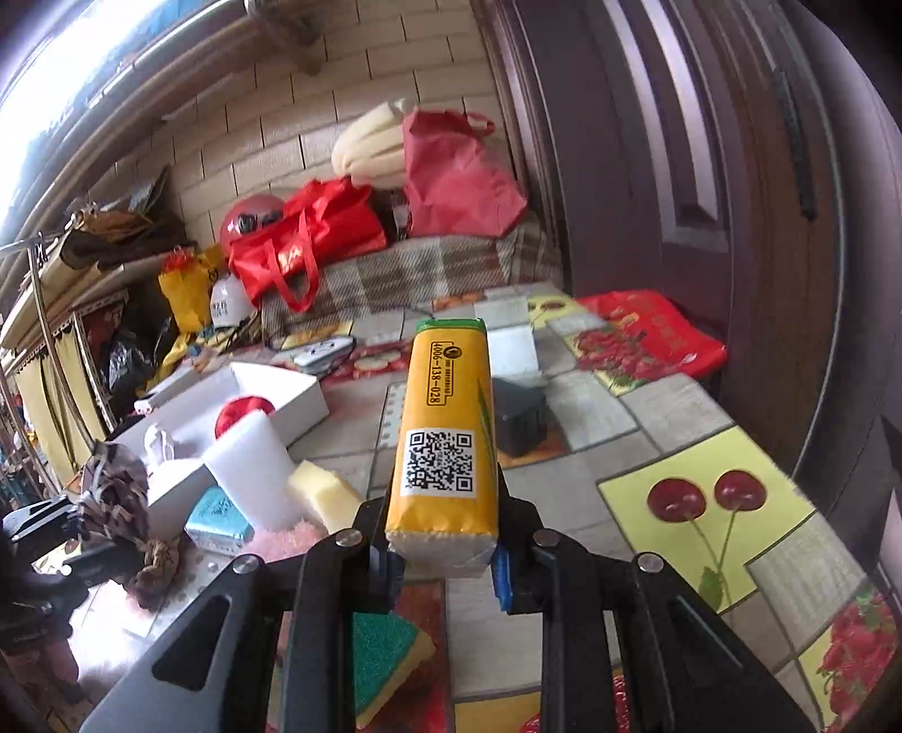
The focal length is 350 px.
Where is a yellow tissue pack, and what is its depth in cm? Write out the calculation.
Position in the image: (445, 440)
Edges: (397, 447), (496, 449)
Apparent size = √((496 − 397)² + (449 − 447)²) = 99 px
Actual size ≈ 2.3 cm
Depth = focal length × actual size / apparent size = 350 × 2.3 / 99 = 8.1 cm
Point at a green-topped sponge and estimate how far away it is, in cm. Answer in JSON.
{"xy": [389, 654], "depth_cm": 10.9}
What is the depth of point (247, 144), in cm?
84.7
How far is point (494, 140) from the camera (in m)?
0.847
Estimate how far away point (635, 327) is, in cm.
59.5
